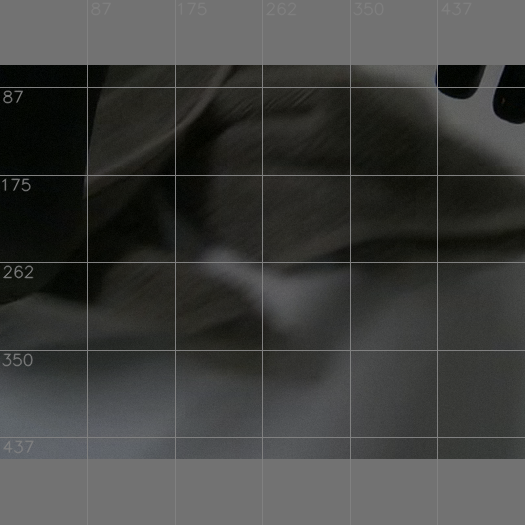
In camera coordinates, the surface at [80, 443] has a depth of 0.282 metres.
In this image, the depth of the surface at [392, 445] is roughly 0.261 metres.
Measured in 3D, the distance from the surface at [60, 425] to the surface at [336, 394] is 0.147 metres.
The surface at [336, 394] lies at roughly 0.277 metres from the camera.
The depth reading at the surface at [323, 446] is 0.265 metres.
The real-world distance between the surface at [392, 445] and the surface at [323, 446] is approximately 0.035 metres.
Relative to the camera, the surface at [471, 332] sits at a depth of 0.283 metres.
